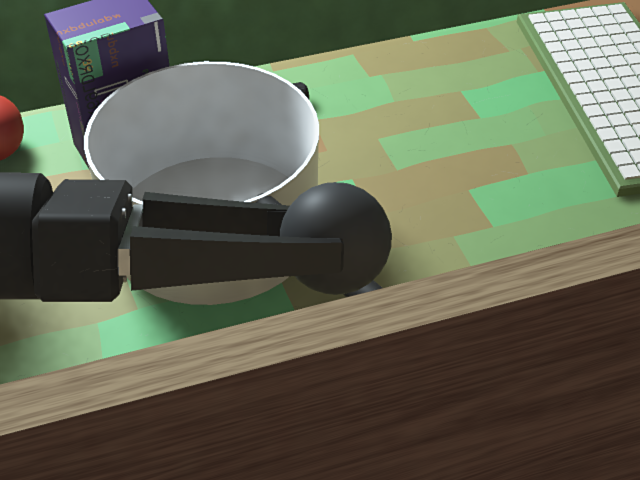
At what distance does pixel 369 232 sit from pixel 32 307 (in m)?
0.489

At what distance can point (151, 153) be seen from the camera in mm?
1004

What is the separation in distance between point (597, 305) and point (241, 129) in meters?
0.667

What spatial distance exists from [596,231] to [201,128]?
1.268 feet

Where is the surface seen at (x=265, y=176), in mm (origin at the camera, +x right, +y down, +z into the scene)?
(-53, -62, 1017)

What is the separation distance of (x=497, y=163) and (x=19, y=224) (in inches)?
25.13

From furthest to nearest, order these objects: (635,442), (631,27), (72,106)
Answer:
(631,27), (72,106), (635,442)

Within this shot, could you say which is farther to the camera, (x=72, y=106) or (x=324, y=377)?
(x=72, y=106)

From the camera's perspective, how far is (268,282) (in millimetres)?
910

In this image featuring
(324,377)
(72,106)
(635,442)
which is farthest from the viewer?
(72,106)

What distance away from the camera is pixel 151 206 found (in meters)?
0.545

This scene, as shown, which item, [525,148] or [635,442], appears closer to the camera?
[635,442]

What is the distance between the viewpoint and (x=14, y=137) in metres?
1.016

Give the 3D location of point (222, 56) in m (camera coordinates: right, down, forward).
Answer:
(-0.143, -0.268, 1.526)

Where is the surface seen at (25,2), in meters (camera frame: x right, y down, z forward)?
(-0.386, -0.312, 1.369)

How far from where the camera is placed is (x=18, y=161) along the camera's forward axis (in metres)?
1.041

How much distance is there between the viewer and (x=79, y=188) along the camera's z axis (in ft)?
1.724

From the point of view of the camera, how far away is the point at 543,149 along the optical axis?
3.440 feet

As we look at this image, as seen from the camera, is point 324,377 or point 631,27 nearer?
point 324,377

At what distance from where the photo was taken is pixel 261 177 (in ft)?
3.332

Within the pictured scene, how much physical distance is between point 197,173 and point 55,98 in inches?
21.57

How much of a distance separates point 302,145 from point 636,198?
324mm

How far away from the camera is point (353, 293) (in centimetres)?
73.3
